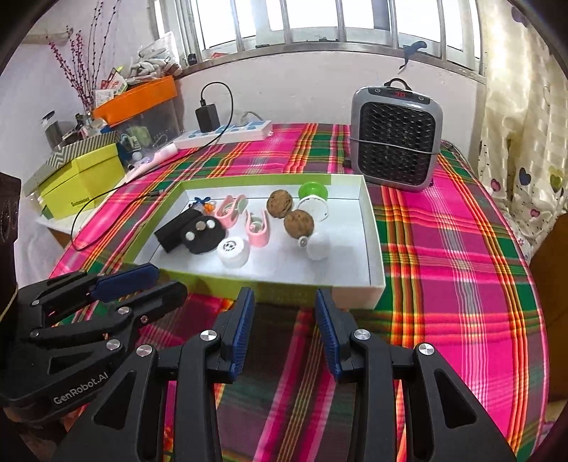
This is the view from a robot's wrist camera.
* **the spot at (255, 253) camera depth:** 21.4 cm.
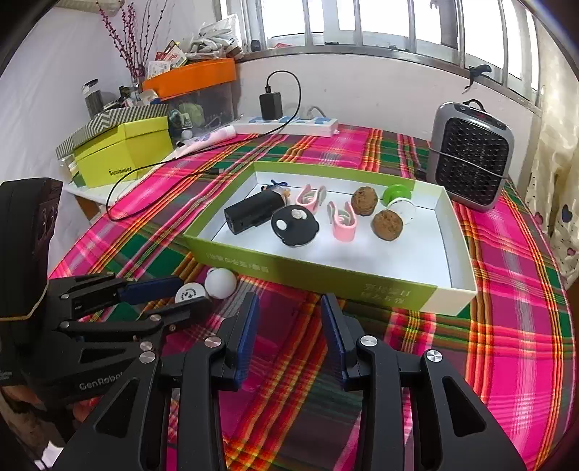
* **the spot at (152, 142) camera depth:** 40.0 cm.
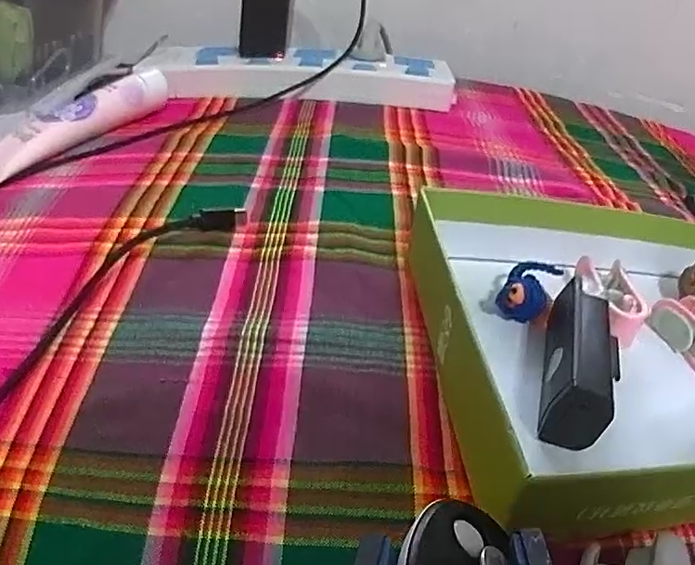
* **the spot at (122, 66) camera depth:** 50.7 cm.
